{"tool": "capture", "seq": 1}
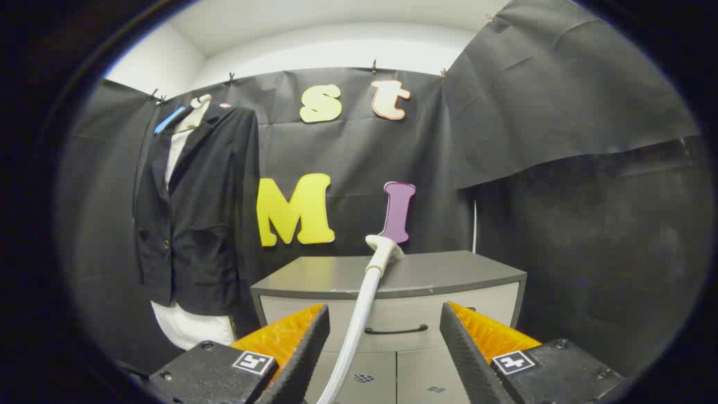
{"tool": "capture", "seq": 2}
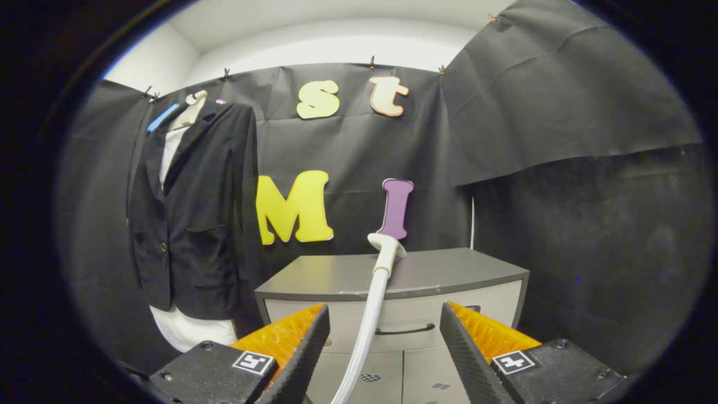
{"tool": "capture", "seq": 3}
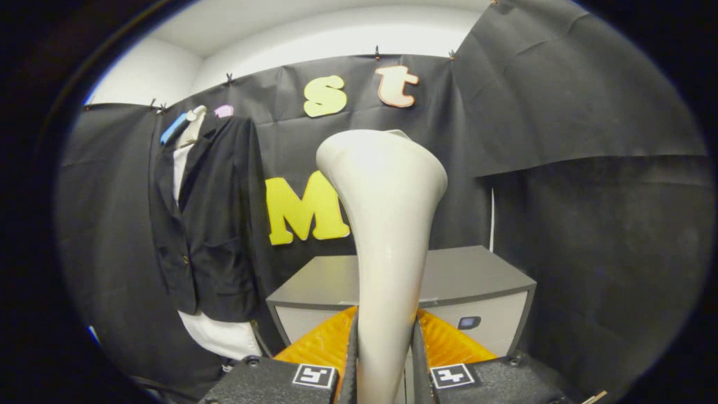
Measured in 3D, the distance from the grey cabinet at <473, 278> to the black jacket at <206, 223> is 641 mm.
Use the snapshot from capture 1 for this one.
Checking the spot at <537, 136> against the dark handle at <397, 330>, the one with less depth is the dark handle at <397, 330>.
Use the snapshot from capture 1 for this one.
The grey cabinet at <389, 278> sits 409 mm from the camera.
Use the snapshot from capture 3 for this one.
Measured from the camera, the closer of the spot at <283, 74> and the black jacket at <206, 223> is the black jacket at <206, 223>.
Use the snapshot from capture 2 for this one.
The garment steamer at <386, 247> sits 467 mm from the camera.
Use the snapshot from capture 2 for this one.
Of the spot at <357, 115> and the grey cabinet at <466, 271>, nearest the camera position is the grey cabinet at <466, 271>.
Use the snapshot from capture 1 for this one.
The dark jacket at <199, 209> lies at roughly 425 mm from the camera.
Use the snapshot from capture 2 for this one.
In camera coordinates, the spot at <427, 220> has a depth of 938 mm.
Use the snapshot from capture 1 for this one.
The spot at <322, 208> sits 901 mm from the camera.
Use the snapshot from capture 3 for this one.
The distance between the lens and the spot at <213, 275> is 440 mm.
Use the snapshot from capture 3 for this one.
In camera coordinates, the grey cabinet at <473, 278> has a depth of 395 mm.
